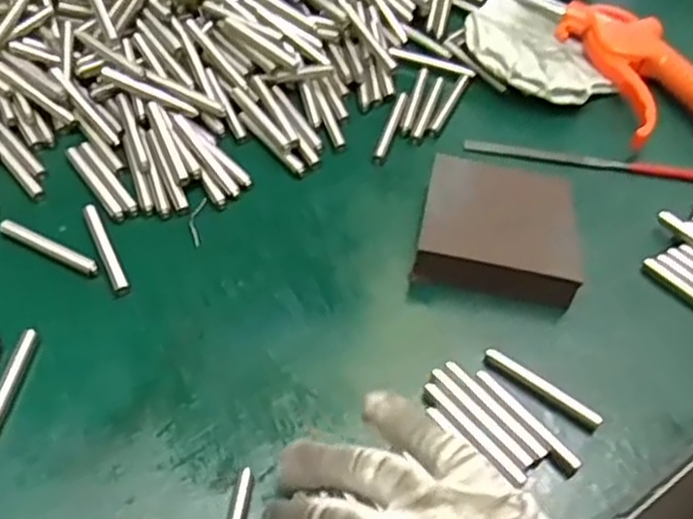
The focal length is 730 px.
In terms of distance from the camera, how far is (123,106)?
16.79 inches

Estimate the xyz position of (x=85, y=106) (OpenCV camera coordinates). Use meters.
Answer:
(-0.152, -0.089, 0.425)

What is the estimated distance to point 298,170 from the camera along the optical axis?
1.367 feet

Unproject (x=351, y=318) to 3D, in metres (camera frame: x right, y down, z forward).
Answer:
(0.002, 0.029, 0.361)

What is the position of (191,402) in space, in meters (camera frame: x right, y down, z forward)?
(-0.070, 0.065, 0.330)

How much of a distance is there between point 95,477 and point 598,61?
392mm

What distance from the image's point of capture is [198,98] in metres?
0.434

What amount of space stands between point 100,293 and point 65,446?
8.0cm

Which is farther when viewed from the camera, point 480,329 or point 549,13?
point 549,13

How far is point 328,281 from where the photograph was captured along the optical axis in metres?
0.375

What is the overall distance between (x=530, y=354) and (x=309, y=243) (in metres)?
0.126

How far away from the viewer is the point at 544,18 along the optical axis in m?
0.513

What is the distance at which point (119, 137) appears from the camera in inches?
16.45

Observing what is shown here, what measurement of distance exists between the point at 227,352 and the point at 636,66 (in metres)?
0.320

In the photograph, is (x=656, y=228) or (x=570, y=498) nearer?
(x=570, y=498)

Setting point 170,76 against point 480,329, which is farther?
point 170,76

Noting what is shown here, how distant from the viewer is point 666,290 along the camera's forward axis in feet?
1.267

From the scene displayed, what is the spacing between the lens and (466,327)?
36.6cm

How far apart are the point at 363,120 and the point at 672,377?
0.223m

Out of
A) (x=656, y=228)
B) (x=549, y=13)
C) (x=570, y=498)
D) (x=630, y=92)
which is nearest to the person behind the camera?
(x=570, y=498)

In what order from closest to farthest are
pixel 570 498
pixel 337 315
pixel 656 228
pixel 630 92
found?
pixel 570 498, pixel 337 315, pixel 656 228, pixel 630 92

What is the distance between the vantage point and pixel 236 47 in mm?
456

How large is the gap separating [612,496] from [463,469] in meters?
0.090
